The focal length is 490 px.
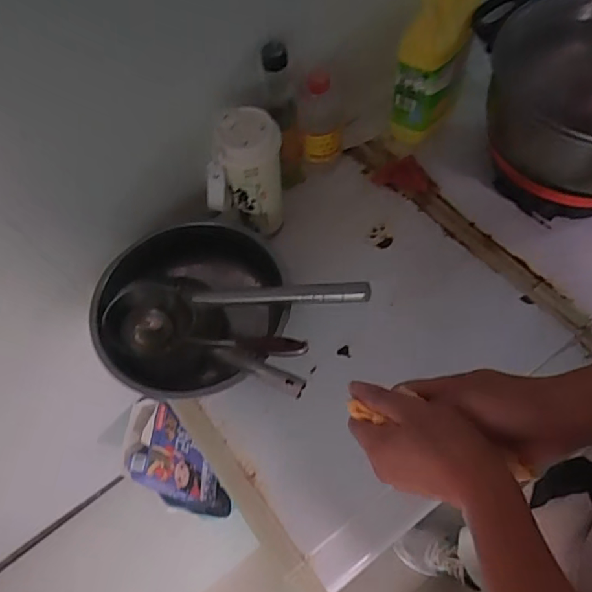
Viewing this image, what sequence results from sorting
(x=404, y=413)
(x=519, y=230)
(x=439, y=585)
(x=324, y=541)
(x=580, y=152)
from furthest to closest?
(x=439, y=585) → (x=519, y=230) → (x=580, y=152) → (x=324, y=541) → (x=404, y=413)

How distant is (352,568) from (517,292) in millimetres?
431

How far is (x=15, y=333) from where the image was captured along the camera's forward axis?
3.985 ft

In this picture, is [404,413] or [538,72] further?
[538,72]

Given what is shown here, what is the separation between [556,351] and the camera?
684 mm

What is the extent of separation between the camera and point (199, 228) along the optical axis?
2.341 feet

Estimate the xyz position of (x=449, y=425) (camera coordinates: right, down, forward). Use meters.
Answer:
(0.128, 0.108, 0.418)

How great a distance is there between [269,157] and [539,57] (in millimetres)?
412

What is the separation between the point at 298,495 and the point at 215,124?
0.480 meters

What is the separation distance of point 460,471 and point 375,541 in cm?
23.4

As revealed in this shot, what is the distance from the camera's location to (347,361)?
688 mm

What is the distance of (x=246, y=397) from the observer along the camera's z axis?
67.2 centimetres

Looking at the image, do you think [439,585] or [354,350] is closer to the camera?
[354,350]

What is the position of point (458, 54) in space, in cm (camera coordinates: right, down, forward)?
(23.7, -35.4, 75.3)

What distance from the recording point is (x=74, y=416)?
1.385 metres

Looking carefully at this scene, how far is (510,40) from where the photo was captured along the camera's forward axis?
2.332ft

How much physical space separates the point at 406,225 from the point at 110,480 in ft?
3.984

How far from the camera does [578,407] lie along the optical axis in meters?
0.412

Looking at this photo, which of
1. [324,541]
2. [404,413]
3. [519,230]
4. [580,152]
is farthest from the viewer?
[519,230]

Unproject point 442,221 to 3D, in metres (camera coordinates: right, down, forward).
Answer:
(0.228, -0.115, 0.793)

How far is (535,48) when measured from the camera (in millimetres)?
722

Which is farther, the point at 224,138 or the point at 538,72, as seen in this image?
the point at 538,72

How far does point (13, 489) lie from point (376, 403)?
1.363 meters
